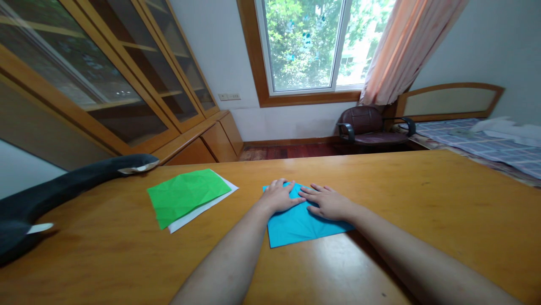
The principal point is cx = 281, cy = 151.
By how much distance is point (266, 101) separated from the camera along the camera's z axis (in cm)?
155.8

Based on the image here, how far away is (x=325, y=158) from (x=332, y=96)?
1372 millimetres

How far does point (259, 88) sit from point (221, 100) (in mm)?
495

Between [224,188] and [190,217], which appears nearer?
[190,217]

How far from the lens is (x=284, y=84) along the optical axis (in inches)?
186.09

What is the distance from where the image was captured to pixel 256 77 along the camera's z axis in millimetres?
1365

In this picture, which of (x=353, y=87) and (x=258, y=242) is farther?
(x=353, y=87)

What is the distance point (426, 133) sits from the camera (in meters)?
1.32

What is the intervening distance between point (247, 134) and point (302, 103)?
96.2 centimetres

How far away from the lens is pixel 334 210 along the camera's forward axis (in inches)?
11.97

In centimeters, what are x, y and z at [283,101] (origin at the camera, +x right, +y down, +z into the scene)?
(2.9, -80.0, 158.0)

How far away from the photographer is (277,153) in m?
1.84

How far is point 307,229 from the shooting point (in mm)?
321

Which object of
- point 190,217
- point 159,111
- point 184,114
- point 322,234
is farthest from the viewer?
point 184,114

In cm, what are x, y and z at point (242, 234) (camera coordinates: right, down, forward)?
(-7.9, 22.1, 26.7)

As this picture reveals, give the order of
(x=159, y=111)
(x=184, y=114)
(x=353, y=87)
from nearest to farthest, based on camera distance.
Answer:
(x=159, y=111) → (x=353, y=87) → (x=184, y=114)

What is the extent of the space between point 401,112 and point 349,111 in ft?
1.90

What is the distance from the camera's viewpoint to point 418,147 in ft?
4.38

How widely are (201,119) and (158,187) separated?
38.89 inches

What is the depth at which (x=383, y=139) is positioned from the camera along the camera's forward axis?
1258mm

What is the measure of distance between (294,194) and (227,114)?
1.53 m

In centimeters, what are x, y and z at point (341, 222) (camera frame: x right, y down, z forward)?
(15.1, 23.2, 32.9)
